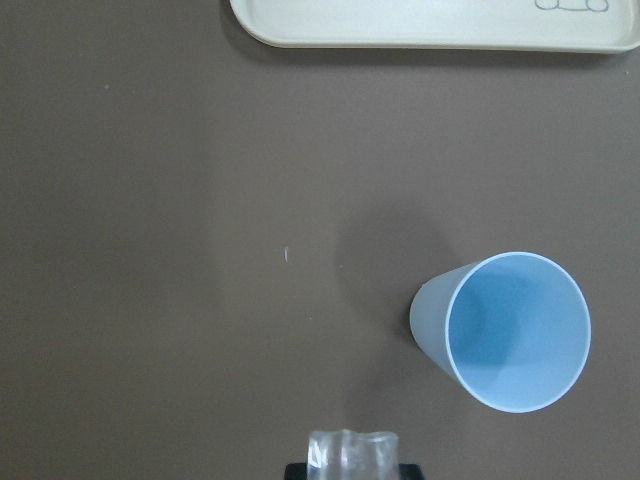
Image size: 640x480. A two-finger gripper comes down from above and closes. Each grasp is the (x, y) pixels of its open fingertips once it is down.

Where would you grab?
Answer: [[439, 387], [459, 249]]

